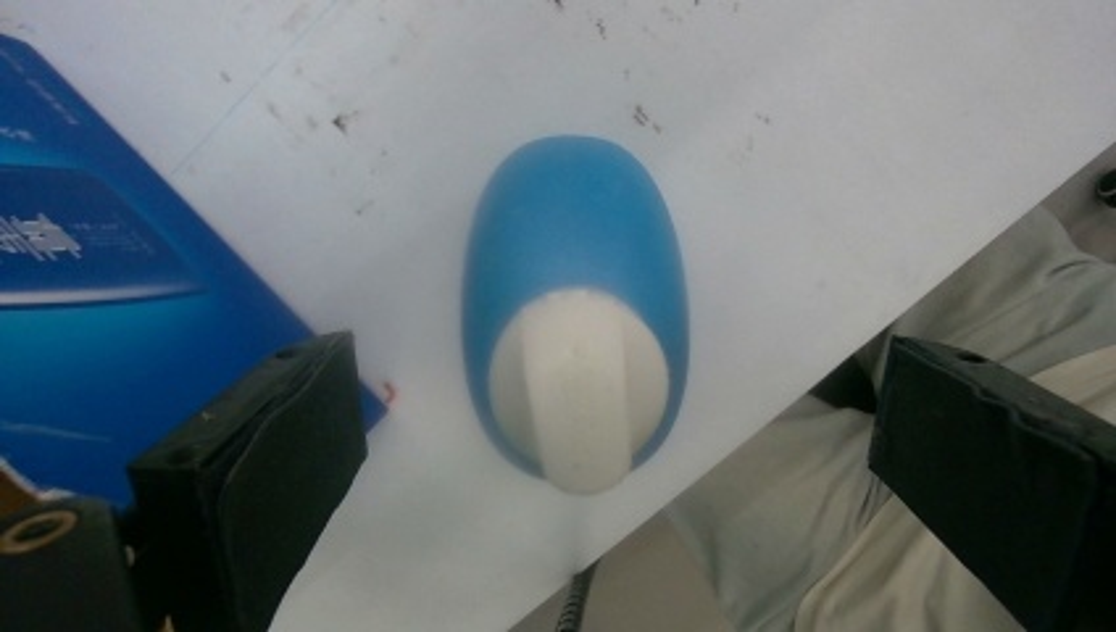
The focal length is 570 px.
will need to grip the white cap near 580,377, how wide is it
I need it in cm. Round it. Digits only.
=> 3
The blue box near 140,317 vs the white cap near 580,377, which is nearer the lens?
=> white cap
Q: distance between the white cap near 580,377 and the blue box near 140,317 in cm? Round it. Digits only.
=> 19
